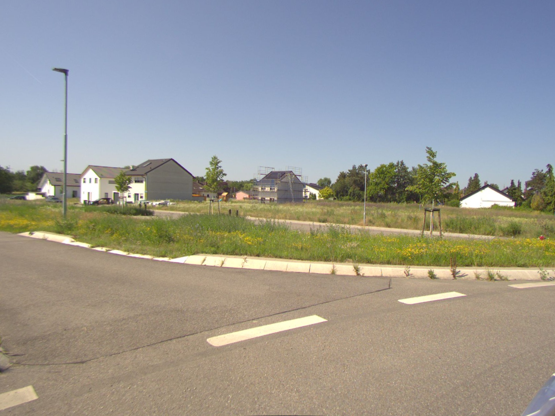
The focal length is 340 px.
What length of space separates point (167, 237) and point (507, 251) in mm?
9593

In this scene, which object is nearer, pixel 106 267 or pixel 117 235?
pixel 106 267

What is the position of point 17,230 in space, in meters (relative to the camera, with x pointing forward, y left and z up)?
(14.56, 10.72, -0.90)

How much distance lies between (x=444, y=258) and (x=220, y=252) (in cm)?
538

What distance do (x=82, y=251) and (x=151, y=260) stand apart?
2.57 metres

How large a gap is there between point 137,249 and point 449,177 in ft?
41.3

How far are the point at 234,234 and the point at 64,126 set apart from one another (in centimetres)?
974

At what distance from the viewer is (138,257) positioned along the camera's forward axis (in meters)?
8.73

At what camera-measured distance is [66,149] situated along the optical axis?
49.8 ft

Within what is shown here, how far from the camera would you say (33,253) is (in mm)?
9036

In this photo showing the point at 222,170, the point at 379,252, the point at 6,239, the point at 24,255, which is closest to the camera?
the point at 379,252

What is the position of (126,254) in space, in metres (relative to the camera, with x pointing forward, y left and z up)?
(9.08, 3.92, -1.18)

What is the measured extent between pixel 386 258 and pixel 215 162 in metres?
18.5

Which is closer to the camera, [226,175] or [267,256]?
[267,256]

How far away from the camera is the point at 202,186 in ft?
80.8

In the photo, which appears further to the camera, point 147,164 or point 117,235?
point 147,164

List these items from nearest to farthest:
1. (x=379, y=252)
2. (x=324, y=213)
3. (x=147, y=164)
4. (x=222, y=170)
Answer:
(x=379, y=252), (x=222, y=170), (x=324, y=213), (x=147, y=164)

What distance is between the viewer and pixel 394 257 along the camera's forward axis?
790cm

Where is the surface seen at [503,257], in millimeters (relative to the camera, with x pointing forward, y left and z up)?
(8066, -5383, -1127)

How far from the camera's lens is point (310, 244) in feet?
26.5

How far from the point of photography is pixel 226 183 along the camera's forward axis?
24904mm

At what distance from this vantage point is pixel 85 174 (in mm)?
76930

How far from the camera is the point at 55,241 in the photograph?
1179cm
